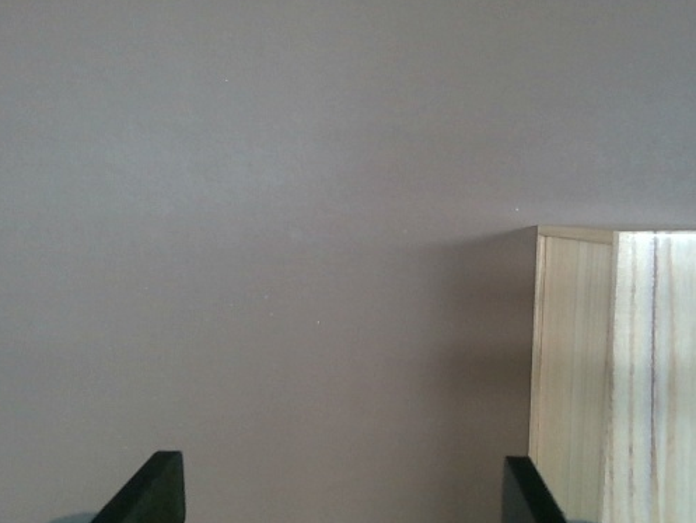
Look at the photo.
Give a pixel on the box, and its distance along the optical axis in meters. If something is missing from the image, reply absent. Answer: (682, 389), 0.400 m
Could you estimate how far the point at (336, 211) is from the camera? (in meters) Answer in a sentence. Answer: That's 0.613 m.
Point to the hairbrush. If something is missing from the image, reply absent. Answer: absent
From where this photo was taken, how far away is the point at (426, 281)? (in meters) Tell me briefly. Answer: 0.613 m, roughly.
